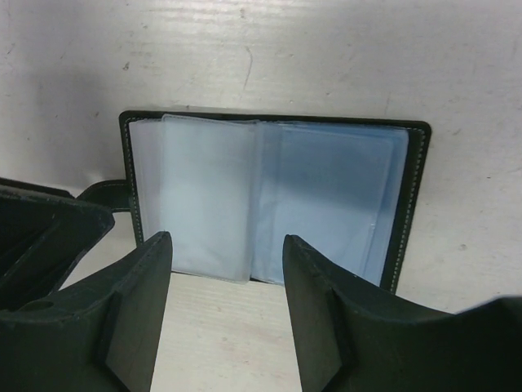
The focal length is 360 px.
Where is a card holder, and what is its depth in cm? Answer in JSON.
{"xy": [244, 179], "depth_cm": 19.3}
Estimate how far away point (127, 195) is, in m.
0.213
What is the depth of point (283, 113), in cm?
17.9
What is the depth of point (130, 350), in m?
0.087
